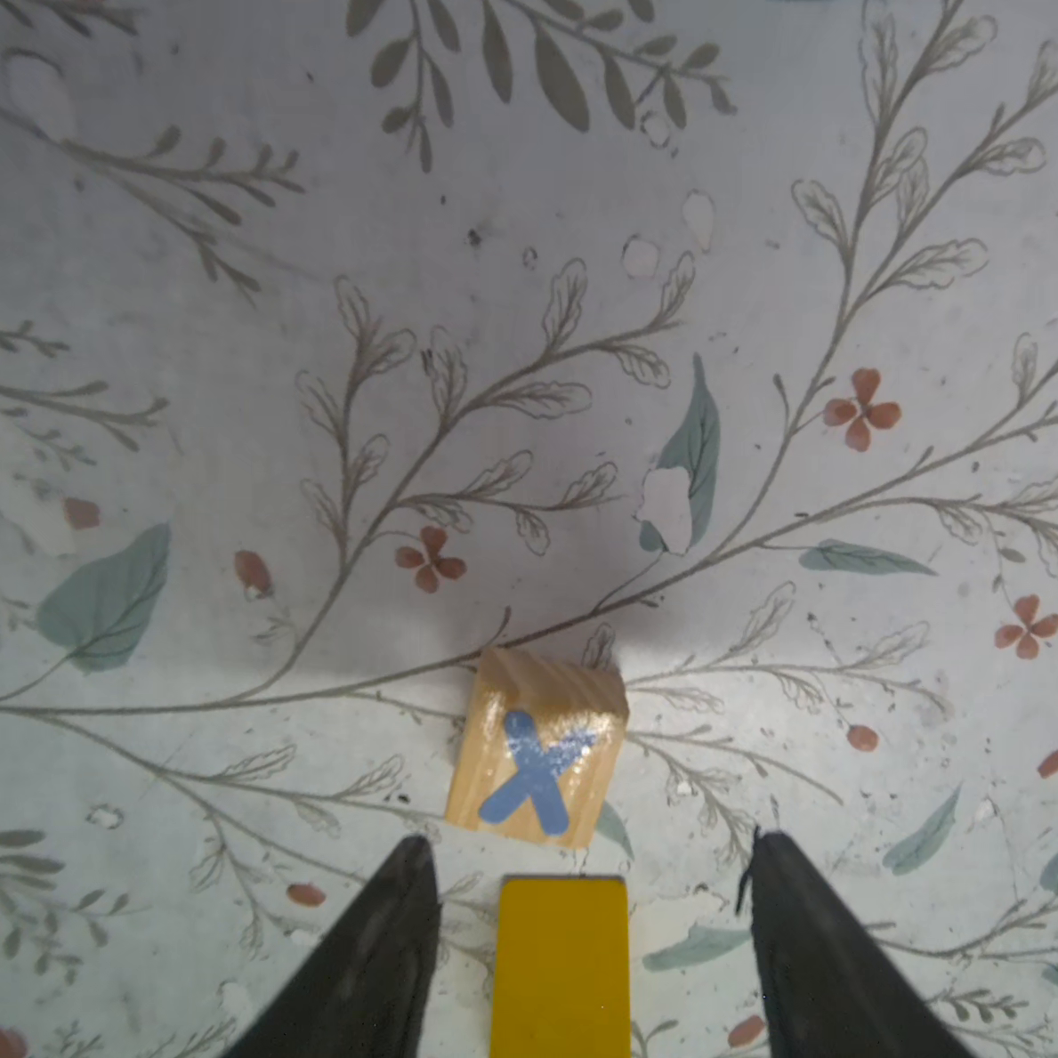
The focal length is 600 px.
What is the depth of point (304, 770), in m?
0.13
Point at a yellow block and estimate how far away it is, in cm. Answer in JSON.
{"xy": [559, 1003], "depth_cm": 12.9}
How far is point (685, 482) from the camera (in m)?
0.12
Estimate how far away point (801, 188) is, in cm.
10.4
